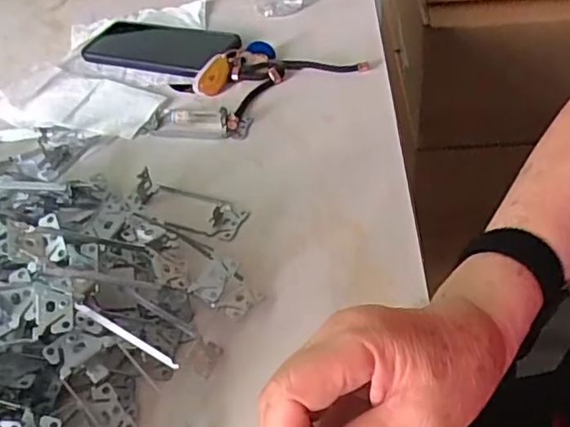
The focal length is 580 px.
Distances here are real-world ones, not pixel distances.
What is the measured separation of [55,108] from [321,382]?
440 mm

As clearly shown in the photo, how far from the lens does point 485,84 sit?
0.830 meters

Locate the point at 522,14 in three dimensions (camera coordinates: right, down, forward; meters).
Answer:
(0.312, -0.261, 0.764)

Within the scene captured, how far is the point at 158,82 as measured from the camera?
590 mm

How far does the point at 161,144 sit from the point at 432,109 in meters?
0.478

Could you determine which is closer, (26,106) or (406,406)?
(406,406)

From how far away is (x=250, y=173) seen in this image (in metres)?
0.480

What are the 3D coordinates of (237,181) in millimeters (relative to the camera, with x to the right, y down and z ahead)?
(-37, -25, 470)

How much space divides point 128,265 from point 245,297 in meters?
0.082

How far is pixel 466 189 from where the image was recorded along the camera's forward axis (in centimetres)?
95.5

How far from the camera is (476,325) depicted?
0.279m

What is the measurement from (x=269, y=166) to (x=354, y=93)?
0.118 meters

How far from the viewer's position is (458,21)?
2.526 ft

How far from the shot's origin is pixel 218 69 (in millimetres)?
568

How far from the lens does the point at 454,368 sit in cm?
26.3

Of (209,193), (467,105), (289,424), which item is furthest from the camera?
(467,105)

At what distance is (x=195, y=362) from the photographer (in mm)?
338

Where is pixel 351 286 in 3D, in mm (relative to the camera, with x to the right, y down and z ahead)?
(46, 50, 389)

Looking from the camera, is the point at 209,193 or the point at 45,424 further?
the point at 209,193

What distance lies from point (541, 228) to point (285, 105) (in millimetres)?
279

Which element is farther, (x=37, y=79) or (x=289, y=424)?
(x=37, y=79)

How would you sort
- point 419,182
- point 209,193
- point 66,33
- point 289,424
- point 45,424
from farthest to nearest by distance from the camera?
point 419,182 > point 66,33 > point 209,193 > point 45,424 > point 289,424

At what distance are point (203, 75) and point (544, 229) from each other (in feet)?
1.178
